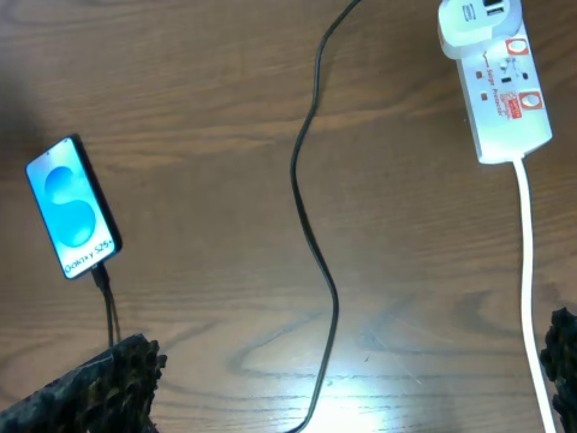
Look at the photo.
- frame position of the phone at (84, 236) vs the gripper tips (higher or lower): Higher.
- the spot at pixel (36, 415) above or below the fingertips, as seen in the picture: Below.
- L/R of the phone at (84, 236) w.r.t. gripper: Left.
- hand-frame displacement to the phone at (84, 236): 28.5 cm left, 13.1 cm down, 31.1 cm forward.
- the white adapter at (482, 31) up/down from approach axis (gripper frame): 7.6 cm up.
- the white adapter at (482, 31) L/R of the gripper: Right.
